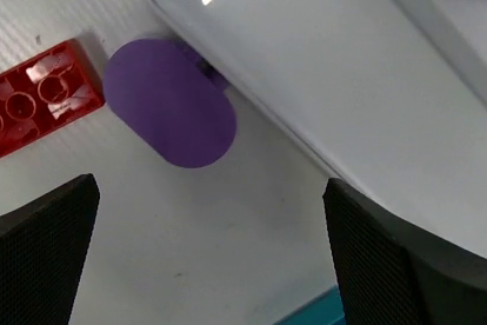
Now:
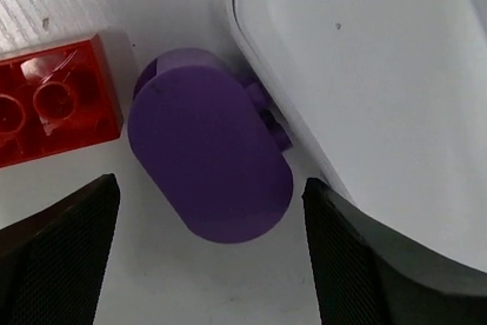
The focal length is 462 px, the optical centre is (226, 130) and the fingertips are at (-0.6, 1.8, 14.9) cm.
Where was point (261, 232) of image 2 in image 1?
[221, 154]
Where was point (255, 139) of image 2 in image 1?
[197, 84]
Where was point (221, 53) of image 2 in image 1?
[163, 31]
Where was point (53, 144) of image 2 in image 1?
[59, 120]
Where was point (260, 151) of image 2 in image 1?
[203, 92]
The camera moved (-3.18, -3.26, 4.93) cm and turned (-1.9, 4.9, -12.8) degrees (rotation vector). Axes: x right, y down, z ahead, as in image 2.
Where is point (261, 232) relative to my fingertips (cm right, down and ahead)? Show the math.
Same point in image 1: (221, 154)
Lens distortion: small
With the camera's turn undone = (221, 154) rotated by (1.9, -4.9, 12.8) degrees = (178, 133)
Parallax in y = 133 - 232 = -99 px
Pixels from centre = 133 - 130 = 3 px
Depth = (focal length * move down - pixels from centre * move ahead) / parallax = (462 * (-3.26) - 3 * 4.93) / (-99) = (-1506.12 - 14.79) / (-99) = -1520.91 / (-99) = 15.4 cm
Right of the camera = (x - centre x) * depth / focal length = (261 - 226) * 15.4 / 462 = 1.2 cm
Down from the camera = (y - centre y) * depth / focal length = (232 - 130) * 15.4 / 462 = 3.4 cm
From the fingertips = (right, down, depth) - fingertips = (1.2, 3.4, 15.4) - (-0.6, 1.8, 14.9) = (1.8, 1.6, 0.5) cm
Is that point where the fingertips would close? maybe
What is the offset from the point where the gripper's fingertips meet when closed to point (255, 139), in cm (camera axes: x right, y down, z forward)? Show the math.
Same point in image 1: (197, 84)
Lens distortion: small
With the camera's turn undone = (197, 84) rotated by (1.9, -4.9, 12.8) degrees = (170, 58)
Parallax in x = 170 - 255 = -85 px
Pixels from centre = 170 - 226 = -56 px
Depth = (focal length * move right - pixels from centre * move ahead) / parallax = (462 * (-3.18) - (-56) * 4.93) / (-85) = (-1469.16 - (-276.08)) / (-85) = -1193.08 / (-85) = 14.0 cm
Right of the camera = (x - centre x) * depth / focal length = (255 - 226) * 14.0 / 462 = 0.9 cm
Down from the camera = (y - centre y) * depth / focal length = (139 - 130) * 14.0 / 462 = 0.3 cm
From the fingertips = (right, down, depth) - fingertips = (0.9, 0.3, 14.0) - (-0.6, 1.8, 14.9) = (1.5, -1.5, -0.9) cm
Is that point where the fingertips would close? maybe
